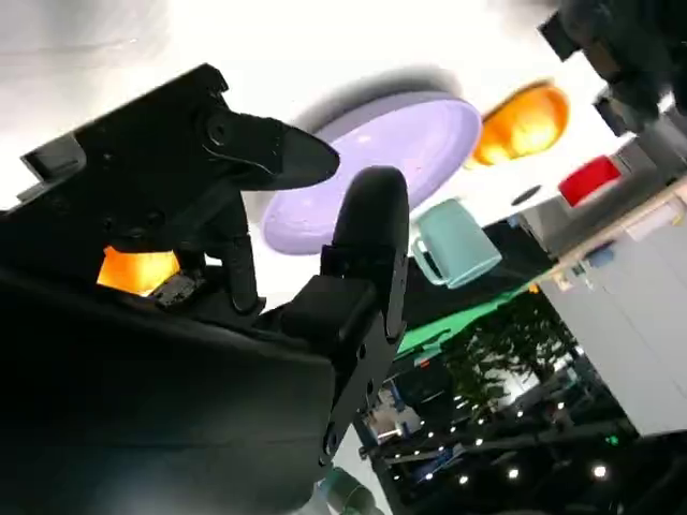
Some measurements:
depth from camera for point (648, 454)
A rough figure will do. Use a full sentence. Measured from the camera, point (648, 454) is 303 centimetres away.
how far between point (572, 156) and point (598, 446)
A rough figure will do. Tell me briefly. Straight-line distance, point (572, 156) to point (598, 446): 384 centimetres.
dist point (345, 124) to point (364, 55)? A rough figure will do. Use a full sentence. Taking depth into account, point (345, 124) and point (364, 55) are 4 centimetres apart.
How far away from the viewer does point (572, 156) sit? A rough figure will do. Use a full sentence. Point (572, 156) appears at a camera distance of 63 centimetres.
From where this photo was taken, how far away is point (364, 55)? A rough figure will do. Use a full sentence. The distance from the camera to point (364, 55) comes out to 24 centimetres.
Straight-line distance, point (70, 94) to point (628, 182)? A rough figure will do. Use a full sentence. A straight line from point (70, 94) to point (628, 182) would be 207 centimetres long.
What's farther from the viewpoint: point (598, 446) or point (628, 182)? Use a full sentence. Looking at point (598, 446) and point (628, 182), the one further back is point (598, 446).
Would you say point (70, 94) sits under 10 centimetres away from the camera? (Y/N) N
